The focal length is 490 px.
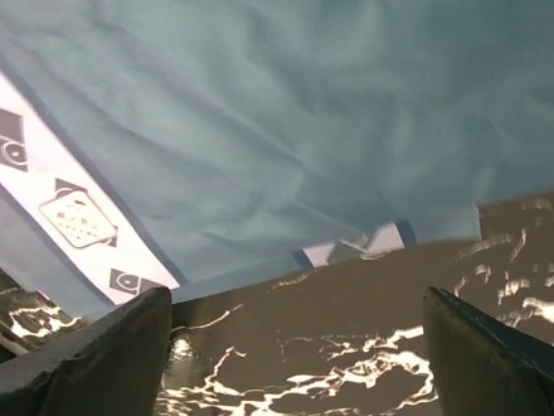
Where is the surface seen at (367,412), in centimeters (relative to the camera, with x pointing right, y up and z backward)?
(5.8, -13.2, -30.8)

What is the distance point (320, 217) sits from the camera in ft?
0.709

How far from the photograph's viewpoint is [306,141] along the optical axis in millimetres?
194

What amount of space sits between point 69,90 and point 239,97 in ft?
0.219

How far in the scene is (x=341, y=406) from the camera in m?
0.308

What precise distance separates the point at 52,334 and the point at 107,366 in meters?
0.230

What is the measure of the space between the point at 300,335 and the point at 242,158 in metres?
0.116

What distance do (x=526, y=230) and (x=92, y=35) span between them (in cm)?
18.8

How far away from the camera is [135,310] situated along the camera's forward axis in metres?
0.122

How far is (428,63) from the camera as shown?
169mm

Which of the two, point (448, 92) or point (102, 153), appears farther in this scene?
point (102, 153)

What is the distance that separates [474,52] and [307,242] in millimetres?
106

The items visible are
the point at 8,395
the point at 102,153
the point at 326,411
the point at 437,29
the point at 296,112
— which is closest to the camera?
the point at 8,395

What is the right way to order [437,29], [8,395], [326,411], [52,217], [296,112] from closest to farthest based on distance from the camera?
[8,395]
[437,29]
[296,112]
[52,217]
[326,411]

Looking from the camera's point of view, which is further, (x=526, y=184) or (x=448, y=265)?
(x=448, y=265)

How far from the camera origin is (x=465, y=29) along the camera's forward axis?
16.0 centimetres

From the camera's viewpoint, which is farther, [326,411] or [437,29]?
[326,411]

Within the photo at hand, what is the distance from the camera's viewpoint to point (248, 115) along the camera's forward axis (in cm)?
19.1

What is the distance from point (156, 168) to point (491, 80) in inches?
5.33

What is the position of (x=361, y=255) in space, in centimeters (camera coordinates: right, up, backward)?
(3.9, -2.2, -22.6)

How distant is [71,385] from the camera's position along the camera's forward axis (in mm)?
86

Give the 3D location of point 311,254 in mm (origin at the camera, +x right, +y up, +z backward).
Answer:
(16, -22, -230)

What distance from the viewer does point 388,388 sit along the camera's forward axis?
0.289 meters
